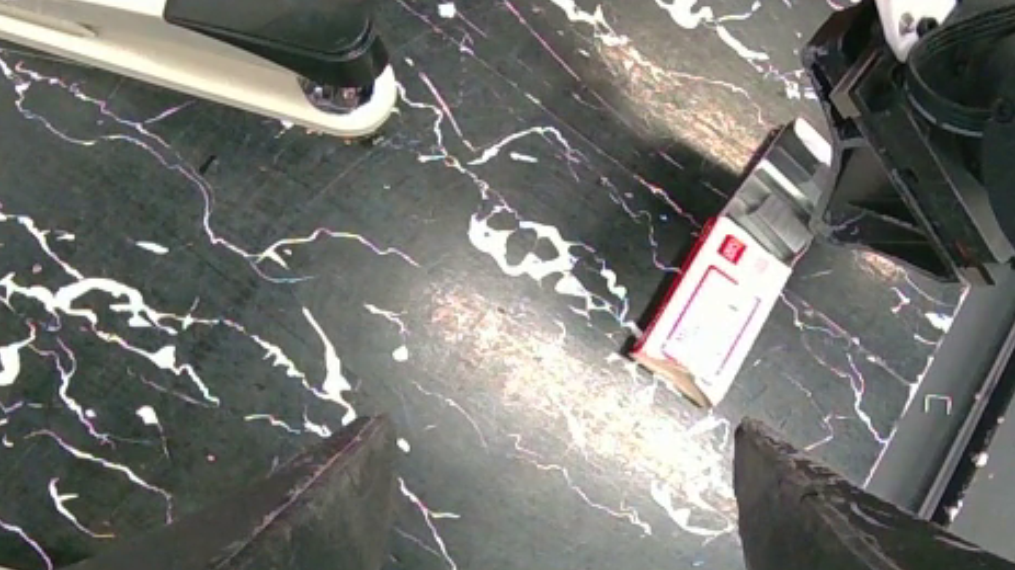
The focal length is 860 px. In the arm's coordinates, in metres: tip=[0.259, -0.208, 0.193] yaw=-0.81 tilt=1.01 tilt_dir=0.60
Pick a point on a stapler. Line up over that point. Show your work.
Stapler: at (277, 42)
Where the gripper would land: (446, 436)
Gap right in the picture ≈ -0.063 m
Gap up in the picture ≈ 0.121 m
Picture right, in the arm's axes = (cos(yaw), sin(yaw)) = (cos(-0.81), sin(-0.81)) = (0.689, -0.724)
Picture up, in the arm's axes = (-sin(yaw), cos(yaw)) = (0.724, 0.689)
Move = gap right · picture right + gap up · picture up = -0.063 · (0.689, -0.724) + 0.121 · (0.724, 0.689) = (0.044, 0.129) m
Target = tip + move = (0.259, -0.208) + (0.044, 0.129) = (0.303, -0.079) m
Distance to move = √(0.044² + 0.129²) = 0.136 m
Lined up already (within 0.02 m)? 0.136 ≥ 0.02, so no
